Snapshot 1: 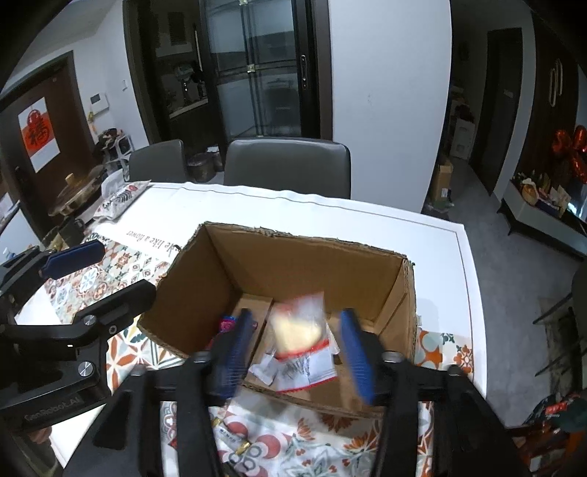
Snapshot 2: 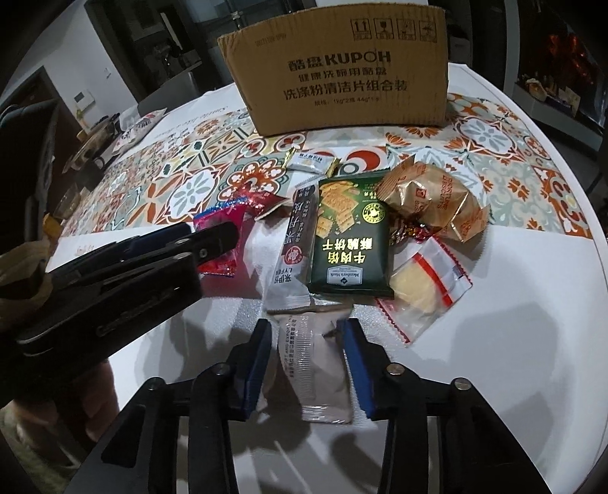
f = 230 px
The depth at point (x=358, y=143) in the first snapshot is 1.11 m.
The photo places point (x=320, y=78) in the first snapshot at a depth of 0.90 m.
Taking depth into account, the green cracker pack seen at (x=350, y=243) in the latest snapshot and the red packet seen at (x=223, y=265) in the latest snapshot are 0.09 m apart.
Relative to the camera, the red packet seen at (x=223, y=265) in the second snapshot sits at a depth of 0.15 m.
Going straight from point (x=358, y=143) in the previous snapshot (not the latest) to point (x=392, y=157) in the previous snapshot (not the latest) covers 0.20 m.
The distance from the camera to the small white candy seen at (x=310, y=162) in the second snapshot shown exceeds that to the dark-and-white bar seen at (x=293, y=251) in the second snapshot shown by 0.06 m.
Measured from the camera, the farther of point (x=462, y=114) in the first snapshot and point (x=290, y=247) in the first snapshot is point (x=462, y=114) in the first snapshot.
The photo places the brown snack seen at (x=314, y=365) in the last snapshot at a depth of 0.11 m.
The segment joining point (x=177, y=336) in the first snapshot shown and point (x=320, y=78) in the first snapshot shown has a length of 1.22 m.
